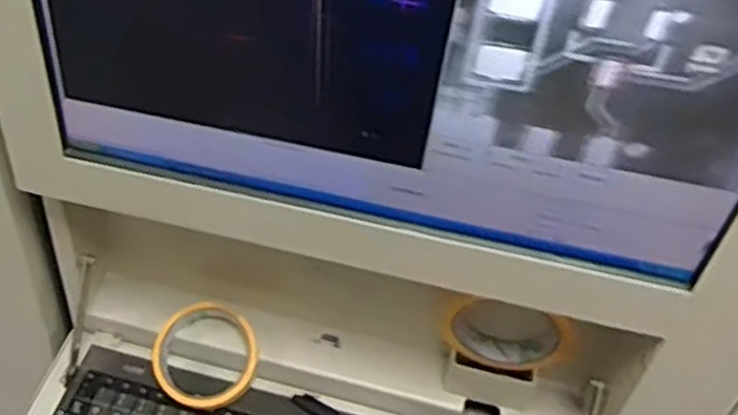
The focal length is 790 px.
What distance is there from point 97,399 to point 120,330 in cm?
6.9

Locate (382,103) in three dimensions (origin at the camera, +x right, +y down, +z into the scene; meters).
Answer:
(0.006, -0.060, 0.466)

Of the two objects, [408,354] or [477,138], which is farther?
[408,354]

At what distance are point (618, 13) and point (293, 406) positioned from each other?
1.417 ft

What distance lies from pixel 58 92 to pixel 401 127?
224 millimetres

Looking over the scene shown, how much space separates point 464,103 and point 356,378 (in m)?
0.330

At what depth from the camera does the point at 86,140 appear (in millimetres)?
527

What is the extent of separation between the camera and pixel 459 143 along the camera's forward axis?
0.473 meters

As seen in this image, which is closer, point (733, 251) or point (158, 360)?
point (733, 251)

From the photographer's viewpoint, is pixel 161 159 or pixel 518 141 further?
pixel 161 159

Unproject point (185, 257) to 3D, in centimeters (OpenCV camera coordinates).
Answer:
(-17.5, 4.8, 73.9)

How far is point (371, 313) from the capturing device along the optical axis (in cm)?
72.9

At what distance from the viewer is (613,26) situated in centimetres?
40.8

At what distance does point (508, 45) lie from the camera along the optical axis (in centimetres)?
42.4

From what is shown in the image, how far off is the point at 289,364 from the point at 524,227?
0.281 m

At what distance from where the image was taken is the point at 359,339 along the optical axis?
72.2cm

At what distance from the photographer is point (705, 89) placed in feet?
1.388

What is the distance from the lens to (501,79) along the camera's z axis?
1.440 ft

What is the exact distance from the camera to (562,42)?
418mm

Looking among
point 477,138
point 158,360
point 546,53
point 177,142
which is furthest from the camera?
point 158,360

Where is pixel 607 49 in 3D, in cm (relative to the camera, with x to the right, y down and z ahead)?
(11.4, -7.8, 41.7)

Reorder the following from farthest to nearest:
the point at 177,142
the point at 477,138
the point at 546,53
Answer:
the point at 177,142, the point at 477,138, the point at 546,53

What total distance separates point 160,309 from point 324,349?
15.6 cm
